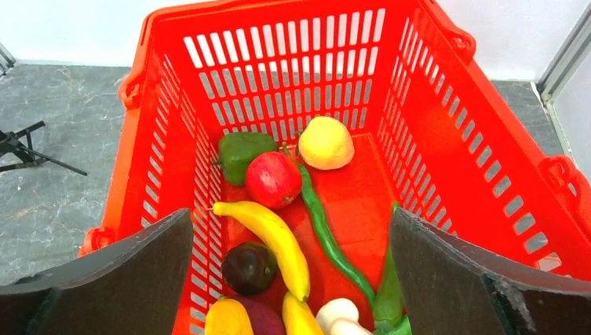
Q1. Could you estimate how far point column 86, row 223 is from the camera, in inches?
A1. Around 20.0 inches.

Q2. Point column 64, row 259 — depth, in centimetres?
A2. Its depth is about 47.5 centimetres.

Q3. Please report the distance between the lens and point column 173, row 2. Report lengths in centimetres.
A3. 64.4 centimetres from the camera.

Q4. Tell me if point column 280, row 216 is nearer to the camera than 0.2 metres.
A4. no

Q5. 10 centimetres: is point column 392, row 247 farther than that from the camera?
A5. yes

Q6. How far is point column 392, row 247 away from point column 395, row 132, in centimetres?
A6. About 35.1 centimetres.

